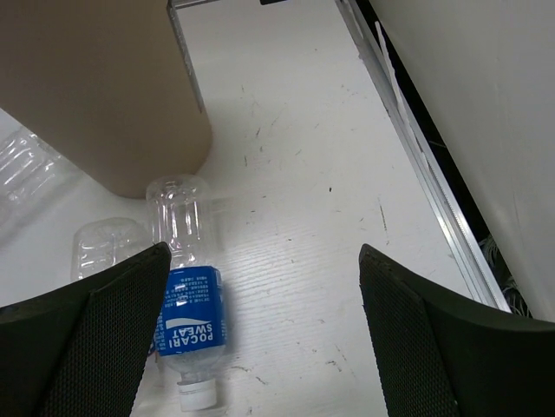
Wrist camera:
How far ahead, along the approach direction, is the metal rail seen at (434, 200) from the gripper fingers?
170 mm
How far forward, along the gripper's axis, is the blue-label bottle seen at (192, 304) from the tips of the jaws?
39 mm
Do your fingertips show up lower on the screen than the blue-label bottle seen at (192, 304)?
No
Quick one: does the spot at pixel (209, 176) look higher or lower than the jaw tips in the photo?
Higher
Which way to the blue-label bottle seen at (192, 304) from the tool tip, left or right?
Left
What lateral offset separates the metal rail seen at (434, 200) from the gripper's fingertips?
Right 180 mm
